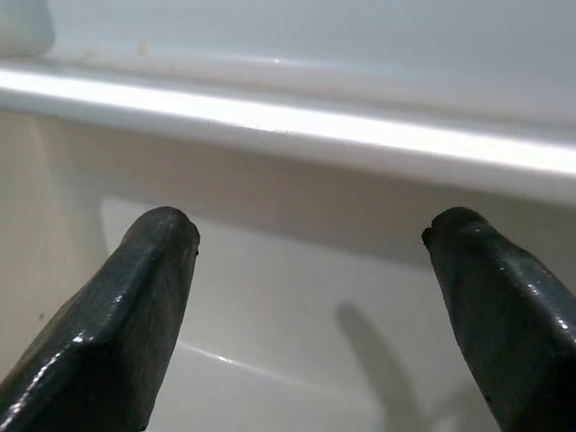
the point at 163,265 observed depth - 0.070 meters
measured depth of the point at 99,333 - 0.056 meters
the point at 499,313 z-depth - 0.070 meters
the point at 510,276 z-depth - 0.068 meters
the point at 476,278 distance from viewpoint - 0.078 meters
the point at 475,314 z distance from camera - 0.078 meters
